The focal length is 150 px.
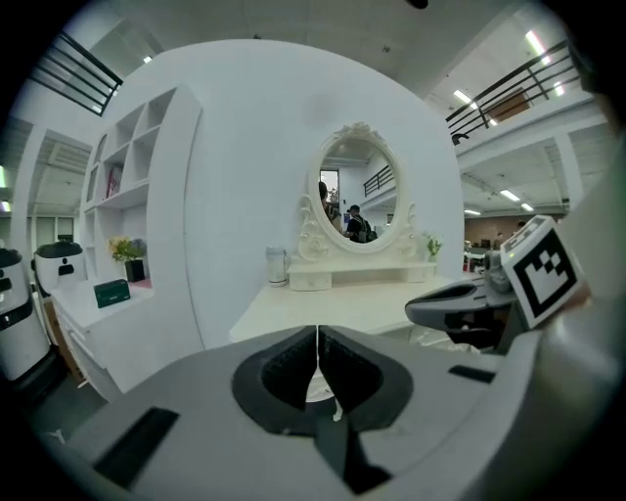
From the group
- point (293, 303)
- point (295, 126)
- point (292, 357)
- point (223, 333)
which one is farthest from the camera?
point (223, 333)

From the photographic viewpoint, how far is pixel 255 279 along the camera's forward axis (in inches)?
28.84

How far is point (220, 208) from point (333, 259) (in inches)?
25.29

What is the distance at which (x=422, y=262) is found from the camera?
0.674 meters

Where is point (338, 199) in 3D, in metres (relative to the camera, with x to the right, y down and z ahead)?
(0.132, -0.268, 0.725)

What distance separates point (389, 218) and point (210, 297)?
1.108 meters

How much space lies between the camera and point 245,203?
69.4 cm

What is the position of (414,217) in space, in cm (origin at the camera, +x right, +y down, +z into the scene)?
(56.1, -18.7, 71.5)

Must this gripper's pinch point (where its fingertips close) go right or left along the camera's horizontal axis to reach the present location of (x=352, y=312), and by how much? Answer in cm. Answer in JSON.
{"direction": "right", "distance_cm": 10.8}

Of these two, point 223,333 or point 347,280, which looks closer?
point 347,280

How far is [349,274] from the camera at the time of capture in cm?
66.9

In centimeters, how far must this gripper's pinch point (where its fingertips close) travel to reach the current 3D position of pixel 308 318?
30.2

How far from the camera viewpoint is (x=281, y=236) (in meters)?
0.718

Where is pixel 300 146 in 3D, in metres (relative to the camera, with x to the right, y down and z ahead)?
(-0.065, -0.552, 0.677)

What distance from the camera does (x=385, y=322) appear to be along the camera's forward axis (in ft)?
1.111

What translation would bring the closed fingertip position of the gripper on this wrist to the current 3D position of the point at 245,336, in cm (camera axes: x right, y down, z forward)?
(-16.2, 13.9, 18.0)

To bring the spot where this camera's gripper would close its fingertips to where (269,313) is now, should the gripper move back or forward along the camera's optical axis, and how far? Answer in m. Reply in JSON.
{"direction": "forward", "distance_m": 0.296}

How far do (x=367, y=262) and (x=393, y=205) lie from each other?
36.5cm

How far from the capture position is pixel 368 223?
74.7 centimetres

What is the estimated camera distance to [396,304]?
0.431 meters

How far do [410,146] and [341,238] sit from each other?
2.491 ft

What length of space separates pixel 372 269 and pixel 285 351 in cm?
61.8

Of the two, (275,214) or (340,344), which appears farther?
(275,214)

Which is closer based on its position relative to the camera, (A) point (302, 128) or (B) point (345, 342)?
(B) point (345, 342)

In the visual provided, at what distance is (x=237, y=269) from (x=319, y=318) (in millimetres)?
546

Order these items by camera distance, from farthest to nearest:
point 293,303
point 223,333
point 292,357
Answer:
point 223,333
point 293,303
point 292,357

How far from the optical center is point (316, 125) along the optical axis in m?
0.669
